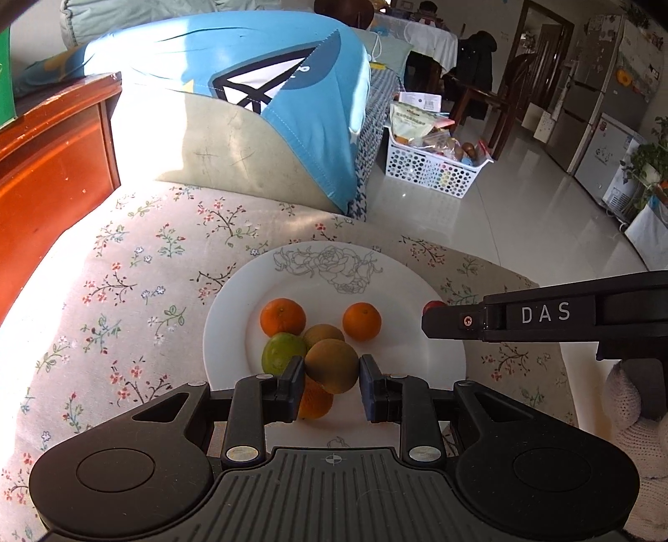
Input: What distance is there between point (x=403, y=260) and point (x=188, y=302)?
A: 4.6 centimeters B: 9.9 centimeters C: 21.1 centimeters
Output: C
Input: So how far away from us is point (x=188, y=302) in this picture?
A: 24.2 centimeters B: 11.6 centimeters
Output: A
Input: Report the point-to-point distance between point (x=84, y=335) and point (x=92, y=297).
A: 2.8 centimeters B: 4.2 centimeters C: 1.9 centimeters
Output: B
